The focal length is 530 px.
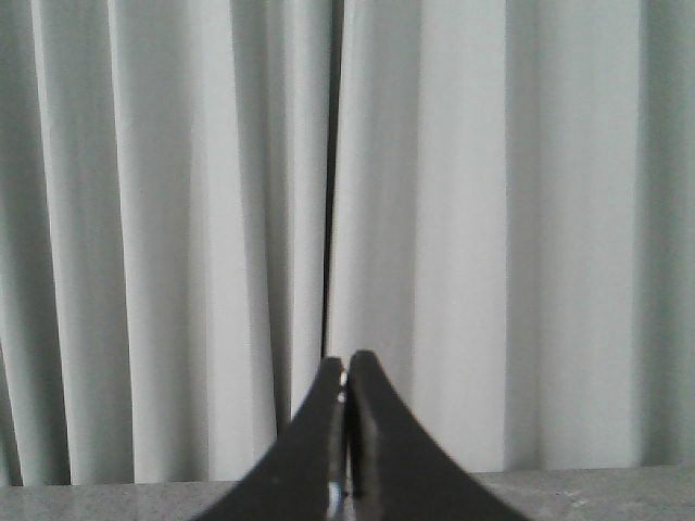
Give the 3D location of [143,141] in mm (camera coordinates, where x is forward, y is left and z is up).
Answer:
(659, 245, 130)

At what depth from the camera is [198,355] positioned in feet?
2.330

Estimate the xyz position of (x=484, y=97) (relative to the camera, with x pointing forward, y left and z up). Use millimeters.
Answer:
(648, -170, 182)

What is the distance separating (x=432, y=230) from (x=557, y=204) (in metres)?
0.162

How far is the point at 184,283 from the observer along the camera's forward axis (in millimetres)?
705

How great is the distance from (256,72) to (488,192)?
1.046 feet

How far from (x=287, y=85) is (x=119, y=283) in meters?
0.335

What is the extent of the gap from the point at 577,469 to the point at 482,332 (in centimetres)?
20.7

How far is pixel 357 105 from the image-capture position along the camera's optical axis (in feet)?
2.101

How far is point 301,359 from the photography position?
26.39 inches

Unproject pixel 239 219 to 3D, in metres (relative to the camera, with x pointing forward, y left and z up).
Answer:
(0.650, 0.128, 0.034)

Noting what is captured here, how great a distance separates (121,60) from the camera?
0.634 m

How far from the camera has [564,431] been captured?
70.5 cm

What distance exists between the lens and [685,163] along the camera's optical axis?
26.01 inches

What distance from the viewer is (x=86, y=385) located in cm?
70.3

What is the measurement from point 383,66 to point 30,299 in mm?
538

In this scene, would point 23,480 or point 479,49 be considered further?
point 23,480

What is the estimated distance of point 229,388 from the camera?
2.245 ft

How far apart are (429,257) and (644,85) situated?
32.5 centimetres

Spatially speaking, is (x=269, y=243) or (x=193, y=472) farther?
(x=193, y=472)
